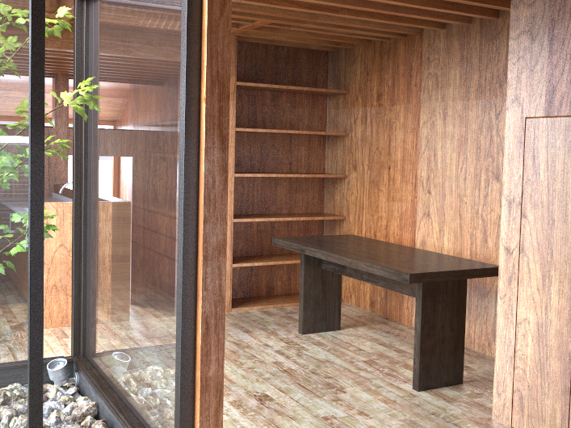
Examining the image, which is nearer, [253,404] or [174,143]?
[174,143]

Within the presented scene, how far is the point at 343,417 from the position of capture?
370 cm

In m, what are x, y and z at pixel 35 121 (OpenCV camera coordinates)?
(-0.86, -0.32, 2.50)

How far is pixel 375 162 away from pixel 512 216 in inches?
101

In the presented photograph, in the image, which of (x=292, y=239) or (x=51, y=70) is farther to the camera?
(x=51, y=70)

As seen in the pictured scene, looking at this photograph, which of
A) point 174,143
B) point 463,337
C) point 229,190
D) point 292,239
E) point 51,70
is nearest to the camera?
point 174,143

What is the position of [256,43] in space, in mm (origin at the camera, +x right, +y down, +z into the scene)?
(-253, -1493, 6241)

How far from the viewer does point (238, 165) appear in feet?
21.0

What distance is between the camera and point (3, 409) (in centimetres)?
256

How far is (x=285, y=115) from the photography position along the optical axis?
6554 mm

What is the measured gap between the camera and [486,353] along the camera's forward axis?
492cm

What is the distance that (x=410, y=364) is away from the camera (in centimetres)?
464

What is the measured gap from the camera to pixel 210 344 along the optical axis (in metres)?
2.81

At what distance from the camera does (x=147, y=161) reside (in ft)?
11.2

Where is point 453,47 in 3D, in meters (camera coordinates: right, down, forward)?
(1.23, -1.22, 5.15)

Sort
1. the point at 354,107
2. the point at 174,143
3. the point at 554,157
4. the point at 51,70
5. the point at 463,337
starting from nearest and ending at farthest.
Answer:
the point at 174,143 < the point at 554,157 < the point at 463,337 < the point at 354,107 < the point at 51,70

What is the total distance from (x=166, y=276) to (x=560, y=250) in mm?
1808

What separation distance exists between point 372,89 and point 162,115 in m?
3.22

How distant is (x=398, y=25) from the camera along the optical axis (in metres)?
5.36

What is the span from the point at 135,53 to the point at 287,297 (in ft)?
11.3

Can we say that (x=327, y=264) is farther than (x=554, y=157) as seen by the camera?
Yes

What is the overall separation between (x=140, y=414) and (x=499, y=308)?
188 cm

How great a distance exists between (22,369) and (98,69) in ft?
7.24
